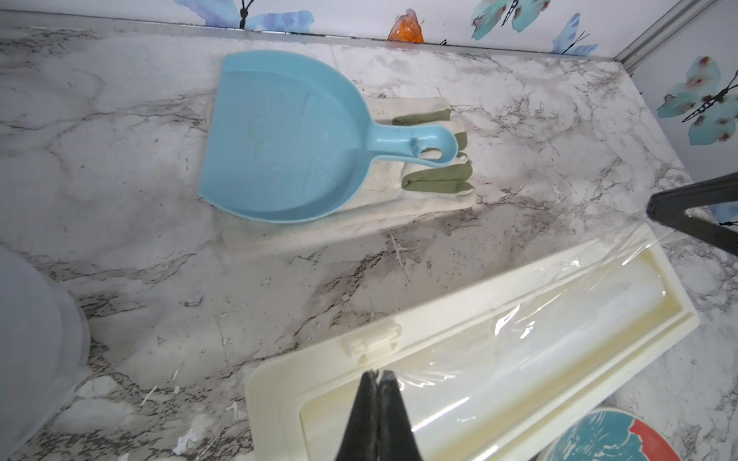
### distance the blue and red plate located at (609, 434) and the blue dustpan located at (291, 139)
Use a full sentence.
In the real scene, the blue and red plate located at (609, 434) and the blue dustpan located at (291, 139) are separated by 14.8 in, point to point.

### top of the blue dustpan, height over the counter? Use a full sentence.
The top of the blue dustpan is 1.9 in above the counter.

